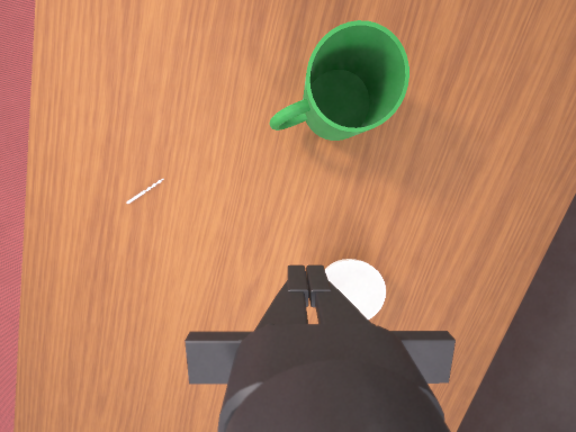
Q1. What's the depth of point column 101, row 398 in this frame (centimetres)? Use a full sentence.
A1. The photo places point column 101, row 398 at a depth of 38.6 centimetres.

Q2. How far does the bowl at pixel column 358, row 285 lie from the point of view of this shot (centimetres)? Use a full sentence.
A2. The photo places the bowl at pixel column 358, row 285 at a depth of 33.4 centimetres.

Q3. Please report the distance between the lens and the mug at pixel column 350, row 82. [centimetres] Use a full sentence.
A3. The mug at pixel column 350, row 82 is at a depth of 28.6 centimetres.

